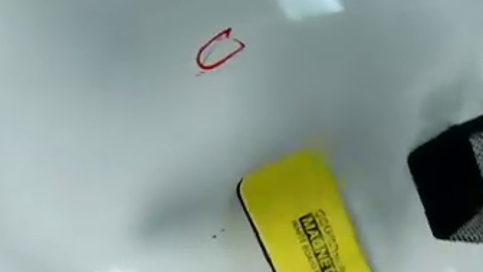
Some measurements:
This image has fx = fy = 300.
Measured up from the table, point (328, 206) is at 27 mm.
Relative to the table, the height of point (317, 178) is 26 mm.
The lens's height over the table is 182 mm.
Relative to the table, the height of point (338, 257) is 27 mm.
